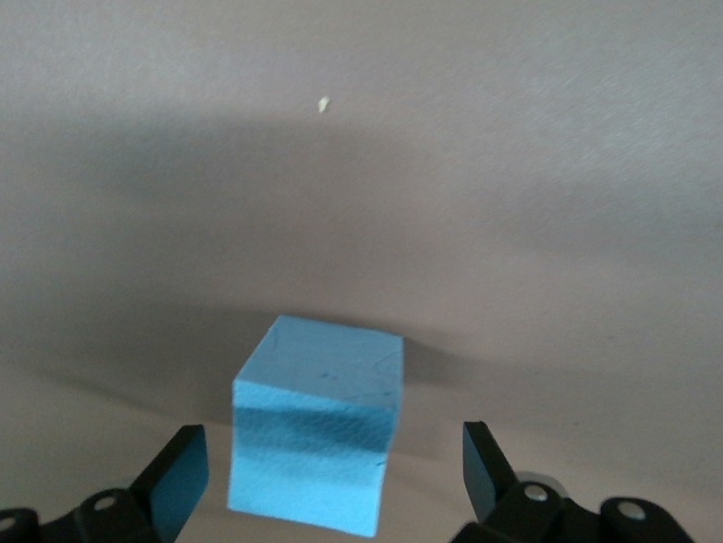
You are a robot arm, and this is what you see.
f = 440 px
Q: Not the pixel distance, the real one: how far is the blue block at (322, 434) from the spot at pixel (433, 356)? I need it in centimeters.
A: The distance is about 7.5 cm.
Q: Seen from the camera, which is farther off, the blue block at (322, 434) or the spot at pixel (520, 417)?
A: The farther one is the spot at pixel (520, 417).
Q: Does the spot at pixel (433, 356) appear deeper in the image than the spot at pixel (475, 441)?
A: yes
Q: Determine whether the spot at pixel (547, 252) is positioned farther from the camera than the spot at pixel (545, 459).
A: no
Q: How far back from the lens is the spot at pixel (385, 67)? I need it in centimeters.
A: 17.1 cm or so.
Q: how far away is the spot at pixel (475, 441) from the spot at pixel (520, 417)
I need it in centimeters.
A: approx 9.0 cm
Q: the depth at the spot at pixel (674, 194)? I need it in centimeters.
A: About 17.4 cm from the camera.
